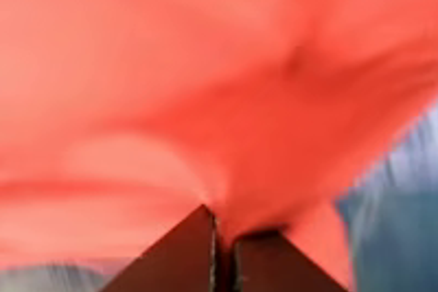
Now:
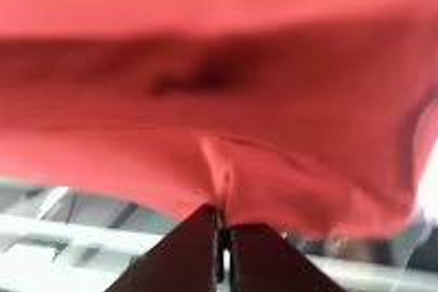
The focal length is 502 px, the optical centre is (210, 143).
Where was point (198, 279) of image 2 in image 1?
on the gripper
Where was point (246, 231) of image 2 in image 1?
on the gripper
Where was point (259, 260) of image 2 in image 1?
on the gripper
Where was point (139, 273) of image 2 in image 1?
on the gripper
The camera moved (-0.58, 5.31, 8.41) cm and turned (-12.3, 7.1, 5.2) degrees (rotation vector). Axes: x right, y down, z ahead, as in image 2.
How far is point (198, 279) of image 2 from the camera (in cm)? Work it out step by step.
Same point in image 1: it moves with the camera, so can't triangulate
Depth ≈ 10.5 cm
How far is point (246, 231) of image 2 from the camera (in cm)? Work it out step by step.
Same point in image 1: it moves with the camera, so can't triangulate
Depth ≈ 13.5 cm
